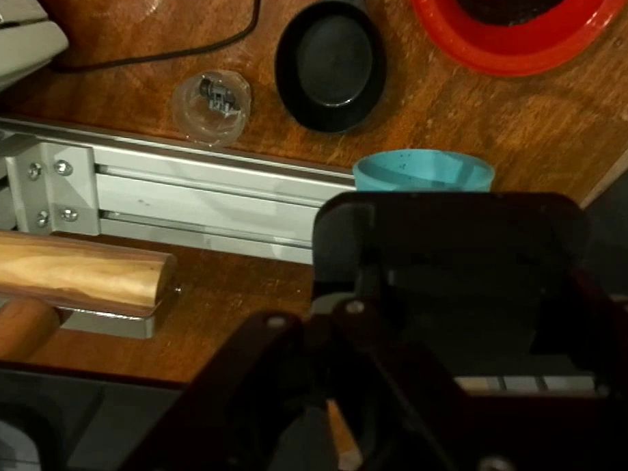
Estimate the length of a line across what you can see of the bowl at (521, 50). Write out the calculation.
Physical size ≈ 12.5 cm
Edge pixels: (424, 28), (605, 28)
Apparent size = 605 − 424 = 181 px
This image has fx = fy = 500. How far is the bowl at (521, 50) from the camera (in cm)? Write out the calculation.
Distance from the camera = focal length × physical size ÷ apparent size = 500 × 12.5 ÷ 181 = 34.5 cm
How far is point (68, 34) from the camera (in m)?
0.381
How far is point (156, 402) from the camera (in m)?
0.197
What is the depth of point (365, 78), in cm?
39.2
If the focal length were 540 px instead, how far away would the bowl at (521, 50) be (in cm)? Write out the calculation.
Distance from the camera = focal length × physical size ÷ apparent size = 540 × 12.5 ÷ 181 = 37.3 cm
